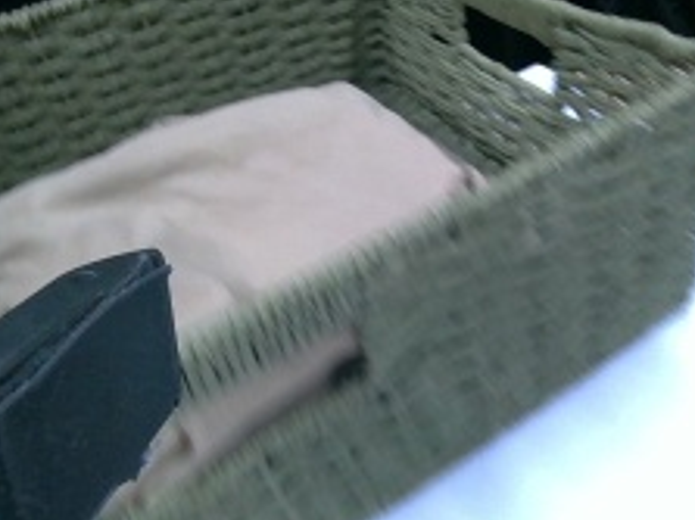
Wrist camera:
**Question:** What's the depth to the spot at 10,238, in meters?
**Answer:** ~0.350 m

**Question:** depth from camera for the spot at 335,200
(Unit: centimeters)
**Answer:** ~33.8 cm

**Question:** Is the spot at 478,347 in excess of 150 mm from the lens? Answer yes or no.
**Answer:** Yes

